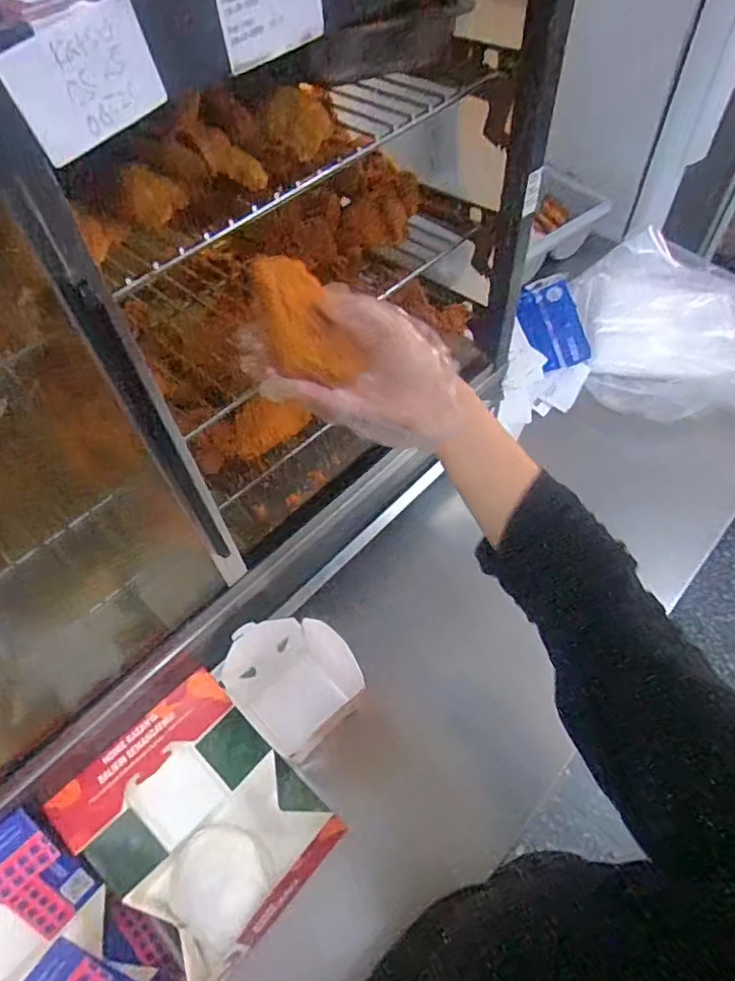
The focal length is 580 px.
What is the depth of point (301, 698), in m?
0.611
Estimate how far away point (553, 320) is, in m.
0.873
